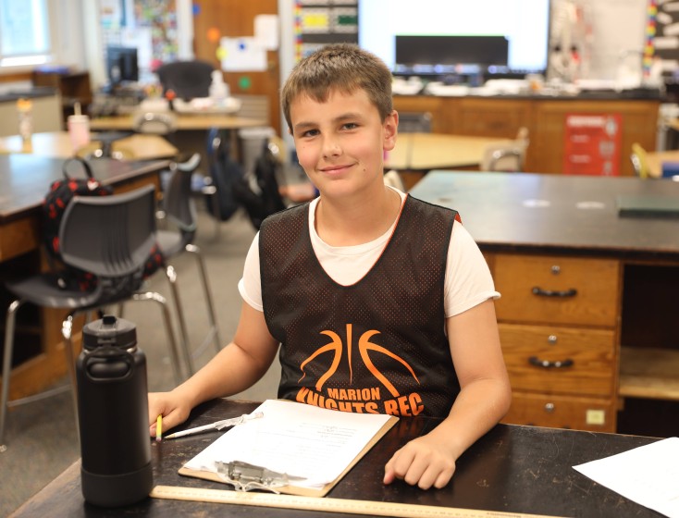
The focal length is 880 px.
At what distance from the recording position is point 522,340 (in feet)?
8.21

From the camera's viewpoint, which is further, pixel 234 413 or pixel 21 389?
pixel 21 389

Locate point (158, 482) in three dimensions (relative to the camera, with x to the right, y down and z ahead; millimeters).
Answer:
(-239, 295, 1157)

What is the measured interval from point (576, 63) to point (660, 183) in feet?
15.0

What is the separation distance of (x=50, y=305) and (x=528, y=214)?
1.59 metres

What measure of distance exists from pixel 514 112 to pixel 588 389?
4.91 metres

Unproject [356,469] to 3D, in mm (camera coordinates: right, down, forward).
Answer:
(23, 283, 1179)

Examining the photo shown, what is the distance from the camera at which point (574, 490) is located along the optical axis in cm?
113

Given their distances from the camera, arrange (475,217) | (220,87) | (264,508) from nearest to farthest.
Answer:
(264,508) < (475,217) < (220,87)

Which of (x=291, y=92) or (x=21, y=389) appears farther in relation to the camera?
(x=21, y=389)

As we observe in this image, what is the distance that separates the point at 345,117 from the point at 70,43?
28.6ft

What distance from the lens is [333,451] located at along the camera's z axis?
1220 mm

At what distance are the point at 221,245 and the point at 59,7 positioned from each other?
4.63 m

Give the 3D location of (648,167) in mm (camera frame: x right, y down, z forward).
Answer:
(1546, -457, 4391)

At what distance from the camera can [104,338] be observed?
3.48 ft

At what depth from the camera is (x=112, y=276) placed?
9.64 feet

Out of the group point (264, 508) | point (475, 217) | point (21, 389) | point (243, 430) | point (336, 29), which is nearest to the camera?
point (264, 508)

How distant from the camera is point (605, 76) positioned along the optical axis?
8.05 meters

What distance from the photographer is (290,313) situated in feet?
5.02

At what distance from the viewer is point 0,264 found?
11.5 ft

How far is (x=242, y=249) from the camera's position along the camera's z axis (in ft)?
19.4

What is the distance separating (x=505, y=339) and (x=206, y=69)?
5500 mm

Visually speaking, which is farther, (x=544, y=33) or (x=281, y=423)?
(x=544, y=33)
